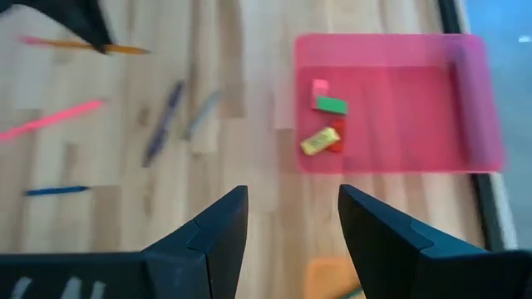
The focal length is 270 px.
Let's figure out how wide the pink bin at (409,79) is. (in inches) The physical width of the pink bin at (409,79) comes out to 10.2 inches.
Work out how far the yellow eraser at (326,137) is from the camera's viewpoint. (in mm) Measured from the camera, the yellow eraser at (326,137) is 386 millimeters away.
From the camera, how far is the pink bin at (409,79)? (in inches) In this image, the depth of the pink bin at (409,79) is roughly 16.5 inches.
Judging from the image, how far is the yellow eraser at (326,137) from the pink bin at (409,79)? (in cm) Straight-line distance, the yellow eraser at (326,137) to the pink bin at (409,79): 16.9 centimeters.
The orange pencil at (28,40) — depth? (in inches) The orange pencil at (28,40) appears at a camera distance of 16.8 inches.
